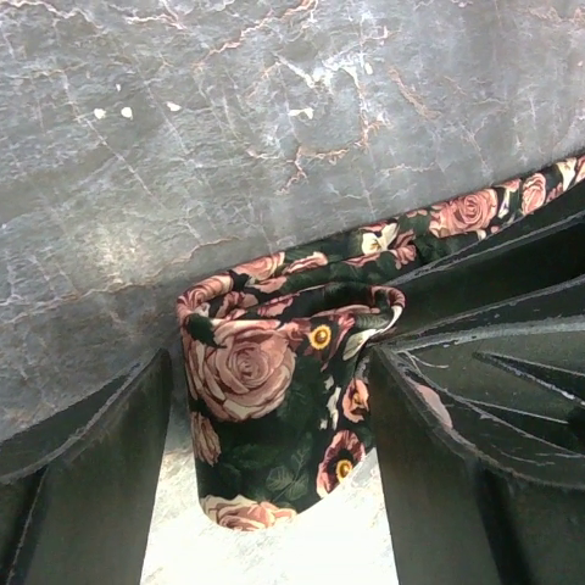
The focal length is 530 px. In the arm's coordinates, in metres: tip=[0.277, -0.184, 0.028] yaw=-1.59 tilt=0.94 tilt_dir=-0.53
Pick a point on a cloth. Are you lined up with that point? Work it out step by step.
Cloth: pixel (293, 393)
Going straight down, the gripper lands at: (267, 359)
Gap right in the image ≈ -0.006 m (as if seen from straight overhead; perspective puts the point's pixel right of the landing spot)
Gap up in the image ≈ -0.003 m
Image right, in the arm's axes = (cos(yaw), sin(yaw)) = (cos(-1.59), sin(-1.59)) = (-0.019, -1.000)
Image up, in the arm's axes = (-sin(yaw), cos(yaw)) = (1.000, -0.019)
Move = gap right · image right + gap up · image up = -0.006 · (-0.019, -1.000) + (-0.003) · (1.000, -0.019) = (-0.003, 0.006) m
Goal = tip + move = (0.277, -0.184) + (-0.003, 0.006) = (0.274, -0.178) m
Distance to move = √((-0.003)² + 0.006²) = 0.007 m
Lined up (within 0.02 m)? 0.007 < 0.02, so yes
